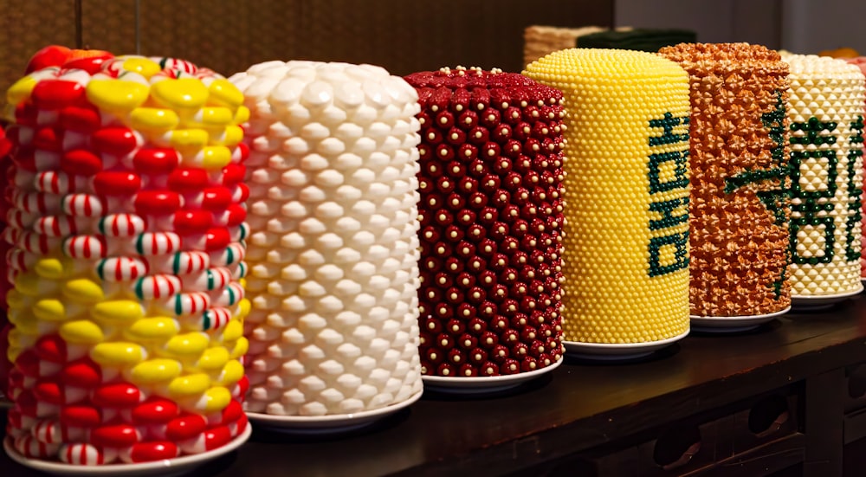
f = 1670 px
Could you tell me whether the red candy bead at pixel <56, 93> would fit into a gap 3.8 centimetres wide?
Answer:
yep
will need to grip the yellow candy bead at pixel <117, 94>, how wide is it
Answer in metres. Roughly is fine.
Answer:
around 0.02 metres
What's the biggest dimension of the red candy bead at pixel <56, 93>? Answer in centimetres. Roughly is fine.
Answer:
around 4 centimetres
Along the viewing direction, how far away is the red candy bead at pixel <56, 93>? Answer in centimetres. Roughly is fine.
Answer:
around 113 centimetres
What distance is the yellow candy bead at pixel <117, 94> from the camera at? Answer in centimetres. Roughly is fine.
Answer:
around 112 centimetres
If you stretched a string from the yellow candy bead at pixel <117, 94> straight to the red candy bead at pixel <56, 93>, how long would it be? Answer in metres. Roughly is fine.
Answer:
around 0.04 metres
